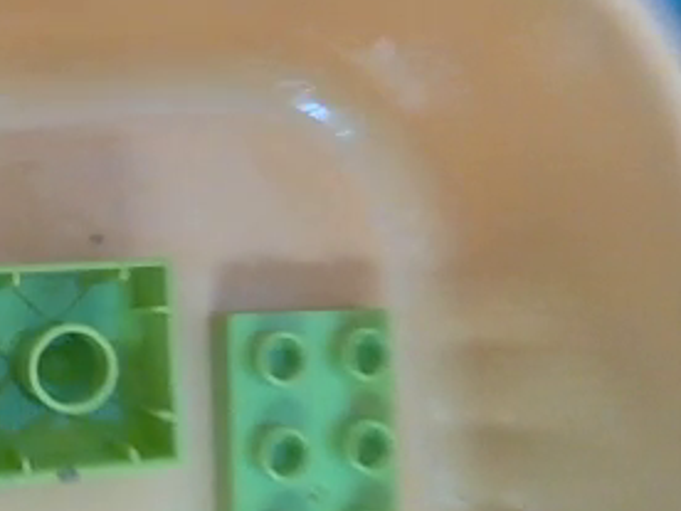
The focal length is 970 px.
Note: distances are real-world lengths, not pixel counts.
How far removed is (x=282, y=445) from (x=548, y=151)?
0.066 metres

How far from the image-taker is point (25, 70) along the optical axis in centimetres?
15.3

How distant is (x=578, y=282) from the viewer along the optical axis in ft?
0.494

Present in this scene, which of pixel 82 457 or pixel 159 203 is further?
pixel 159 203

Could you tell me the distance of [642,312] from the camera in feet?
0.474

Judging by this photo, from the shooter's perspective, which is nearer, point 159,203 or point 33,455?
point 33,455

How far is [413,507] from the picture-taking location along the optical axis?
18.5 cm

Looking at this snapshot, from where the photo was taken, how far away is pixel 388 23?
0.483 feet

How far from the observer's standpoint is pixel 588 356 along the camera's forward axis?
15.2cm

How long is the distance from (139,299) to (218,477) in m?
0.038

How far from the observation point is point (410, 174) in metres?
0.182

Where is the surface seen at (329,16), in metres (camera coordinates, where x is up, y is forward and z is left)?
(0.036, 0.149, 0.002)

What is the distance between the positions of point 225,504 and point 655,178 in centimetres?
8.6

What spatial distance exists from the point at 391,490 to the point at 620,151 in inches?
2.86

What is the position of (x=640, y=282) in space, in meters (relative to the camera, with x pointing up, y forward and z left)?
(-0.004, 0.144, -0.042)

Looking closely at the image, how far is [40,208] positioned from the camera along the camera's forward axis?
15.9cm

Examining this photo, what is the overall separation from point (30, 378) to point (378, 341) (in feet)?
0.208

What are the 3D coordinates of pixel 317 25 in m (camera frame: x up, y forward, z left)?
(0.036, 0.153, 0.004)

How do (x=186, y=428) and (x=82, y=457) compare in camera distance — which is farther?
(x=186, y=428)

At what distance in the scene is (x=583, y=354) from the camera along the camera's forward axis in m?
0.153
